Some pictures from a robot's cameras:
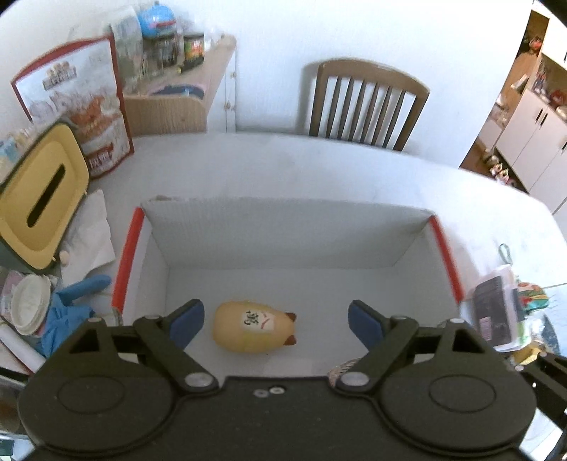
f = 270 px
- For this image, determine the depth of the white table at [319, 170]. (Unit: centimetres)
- 41.2 cm
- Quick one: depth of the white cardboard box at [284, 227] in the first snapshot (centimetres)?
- 24.5 cm
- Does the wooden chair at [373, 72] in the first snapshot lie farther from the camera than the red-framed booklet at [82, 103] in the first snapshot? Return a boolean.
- true
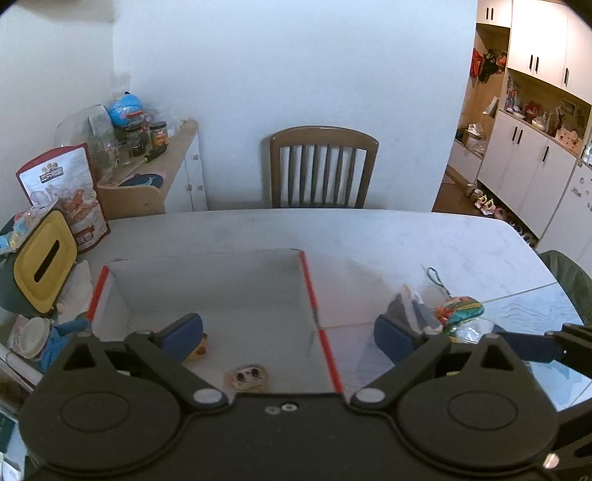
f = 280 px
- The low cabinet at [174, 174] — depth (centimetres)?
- 70.7 cm
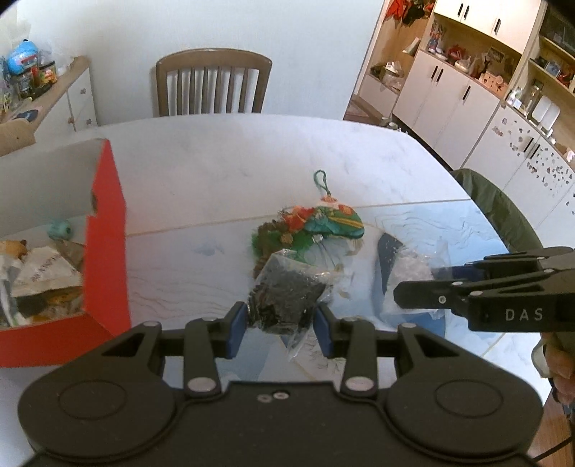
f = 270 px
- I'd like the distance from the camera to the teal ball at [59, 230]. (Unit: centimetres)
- 25.1 cm
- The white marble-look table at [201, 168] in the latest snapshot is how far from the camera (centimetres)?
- 39.5 cm
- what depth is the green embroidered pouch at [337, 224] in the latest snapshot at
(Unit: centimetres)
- 33.0 cm
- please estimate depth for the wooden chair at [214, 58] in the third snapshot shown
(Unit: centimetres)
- 82.1 cm
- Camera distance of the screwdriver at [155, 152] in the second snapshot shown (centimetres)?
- 77.3 cm
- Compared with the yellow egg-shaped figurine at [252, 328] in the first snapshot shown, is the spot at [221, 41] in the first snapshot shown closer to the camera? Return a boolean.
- false
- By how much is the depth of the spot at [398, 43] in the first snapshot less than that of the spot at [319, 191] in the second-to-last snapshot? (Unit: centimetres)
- 49.9 cm
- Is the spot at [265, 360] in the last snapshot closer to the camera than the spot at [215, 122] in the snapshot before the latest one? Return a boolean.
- true
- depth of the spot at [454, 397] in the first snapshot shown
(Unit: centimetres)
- 4.5 cm
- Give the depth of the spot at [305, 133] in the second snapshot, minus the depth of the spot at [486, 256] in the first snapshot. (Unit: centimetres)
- 67.5 cm
